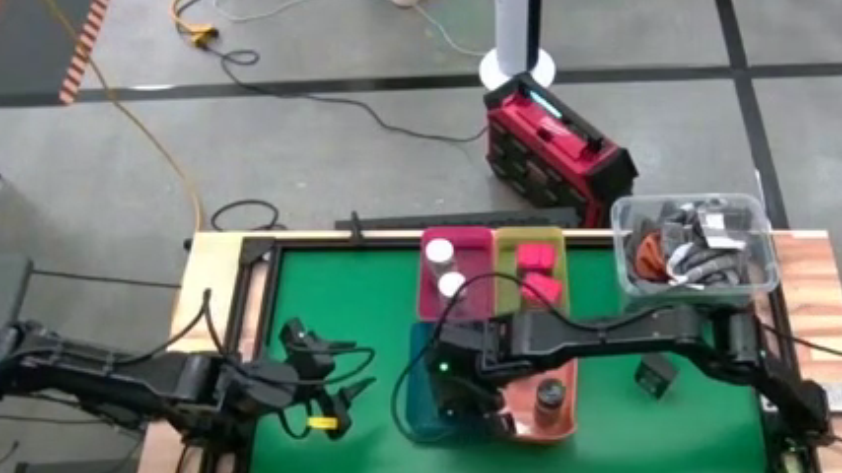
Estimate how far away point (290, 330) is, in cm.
88.8
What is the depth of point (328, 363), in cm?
82.8
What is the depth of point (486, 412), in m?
0.909
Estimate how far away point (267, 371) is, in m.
0.757
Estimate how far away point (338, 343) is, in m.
0.930
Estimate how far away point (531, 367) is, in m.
0.747
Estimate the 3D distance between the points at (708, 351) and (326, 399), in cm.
51.2
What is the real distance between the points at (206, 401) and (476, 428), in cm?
35.2
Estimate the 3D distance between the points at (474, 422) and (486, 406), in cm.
3.0
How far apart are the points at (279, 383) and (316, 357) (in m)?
0.070
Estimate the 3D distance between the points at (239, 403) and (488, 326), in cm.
32.0
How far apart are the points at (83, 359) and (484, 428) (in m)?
0.508
